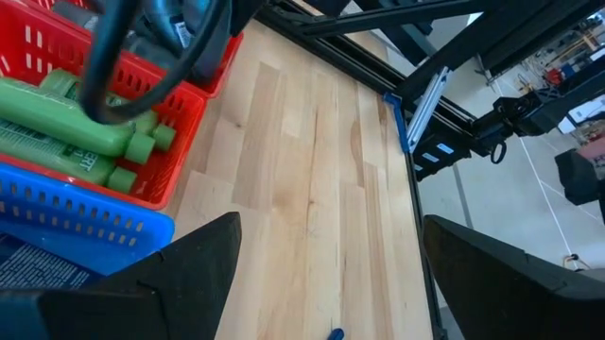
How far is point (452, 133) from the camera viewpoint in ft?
2.107

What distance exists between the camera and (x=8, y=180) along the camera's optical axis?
172 millimetres

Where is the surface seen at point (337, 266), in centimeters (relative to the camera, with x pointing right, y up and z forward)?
(3.5, -10.2, 33.3)

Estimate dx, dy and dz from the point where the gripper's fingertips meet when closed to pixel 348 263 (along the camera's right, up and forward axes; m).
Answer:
(0.038, -0.083, 0.235)

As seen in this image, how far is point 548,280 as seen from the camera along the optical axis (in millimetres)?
62

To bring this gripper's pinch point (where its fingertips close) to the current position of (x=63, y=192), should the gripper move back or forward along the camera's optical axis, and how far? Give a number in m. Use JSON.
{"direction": "forward", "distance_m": 0.070}

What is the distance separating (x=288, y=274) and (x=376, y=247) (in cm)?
13.4

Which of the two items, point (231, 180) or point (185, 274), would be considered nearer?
point (185, 274)

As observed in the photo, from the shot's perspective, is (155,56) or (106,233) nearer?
(106,233)

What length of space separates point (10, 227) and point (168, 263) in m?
0.207

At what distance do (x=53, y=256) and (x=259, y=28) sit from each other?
0.383 m

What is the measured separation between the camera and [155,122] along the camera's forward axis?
26.2cm

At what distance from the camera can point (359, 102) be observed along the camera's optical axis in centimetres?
51.4

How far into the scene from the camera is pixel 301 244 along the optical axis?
0.322 metres

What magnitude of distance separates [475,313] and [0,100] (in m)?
0.269

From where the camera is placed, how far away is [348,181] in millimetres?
407

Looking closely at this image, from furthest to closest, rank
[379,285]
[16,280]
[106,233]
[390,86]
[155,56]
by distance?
[390,86], [379,285], [155,56], [106,233], [16,280]

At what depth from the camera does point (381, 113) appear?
0.536 m

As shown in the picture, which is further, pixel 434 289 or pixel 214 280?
pixel 434 289

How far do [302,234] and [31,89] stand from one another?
25.0 cm

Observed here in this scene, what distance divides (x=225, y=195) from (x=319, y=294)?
0.135 meters

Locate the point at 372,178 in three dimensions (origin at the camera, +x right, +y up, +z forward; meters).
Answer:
(0.097, -0.007, 0.440)

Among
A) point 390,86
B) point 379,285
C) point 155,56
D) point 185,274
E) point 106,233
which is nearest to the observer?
point 185,274

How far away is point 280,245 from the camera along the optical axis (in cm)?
30.7

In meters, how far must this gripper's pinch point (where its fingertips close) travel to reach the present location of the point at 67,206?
0.178

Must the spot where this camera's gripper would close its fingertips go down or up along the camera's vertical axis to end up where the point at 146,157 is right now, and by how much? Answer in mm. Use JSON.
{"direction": "up", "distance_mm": 31}

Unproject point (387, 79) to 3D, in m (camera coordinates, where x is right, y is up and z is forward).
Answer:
(0.155, 0.177, 0.579)
